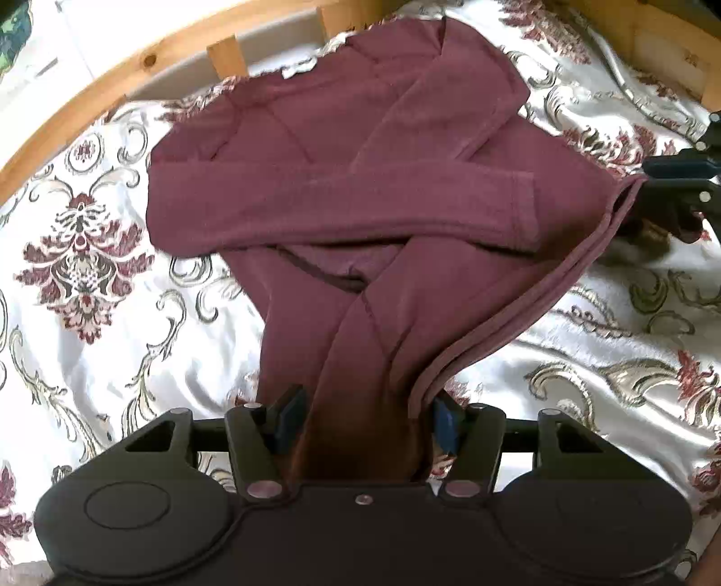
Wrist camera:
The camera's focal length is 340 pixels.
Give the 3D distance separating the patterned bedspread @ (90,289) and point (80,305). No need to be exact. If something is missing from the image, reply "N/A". 2cm
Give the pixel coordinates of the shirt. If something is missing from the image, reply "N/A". (343,180)
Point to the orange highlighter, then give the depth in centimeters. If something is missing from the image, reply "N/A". N/A
